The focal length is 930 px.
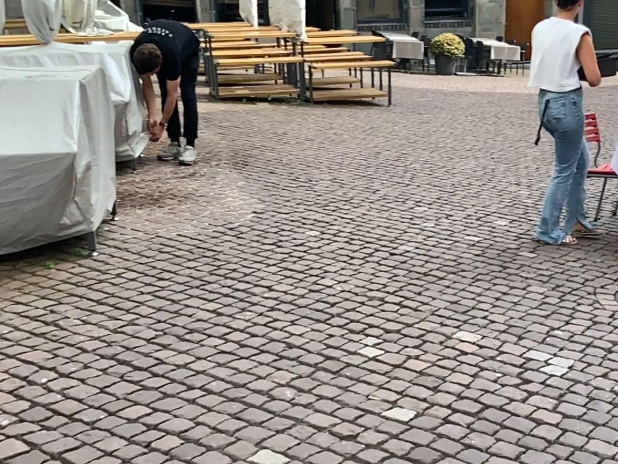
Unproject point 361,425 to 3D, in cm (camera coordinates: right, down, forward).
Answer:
(18, 67, 318)

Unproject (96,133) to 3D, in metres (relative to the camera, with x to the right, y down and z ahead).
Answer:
(-1.12, -0.52, 5.11)

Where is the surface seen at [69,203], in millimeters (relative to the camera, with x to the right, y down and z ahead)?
(-1240, -145, 5004)

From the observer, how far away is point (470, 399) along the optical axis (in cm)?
344

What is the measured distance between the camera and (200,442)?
9.94ft

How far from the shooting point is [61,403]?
334 centimetres

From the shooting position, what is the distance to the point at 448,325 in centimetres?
428

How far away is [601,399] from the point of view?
3463mm

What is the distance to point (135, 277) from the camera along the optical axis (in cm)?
489

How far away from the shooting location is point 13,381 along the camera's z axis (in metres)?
3.54

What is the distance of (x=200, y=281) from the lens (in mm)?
4836

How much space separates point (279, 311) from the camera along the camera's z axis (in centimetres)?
438
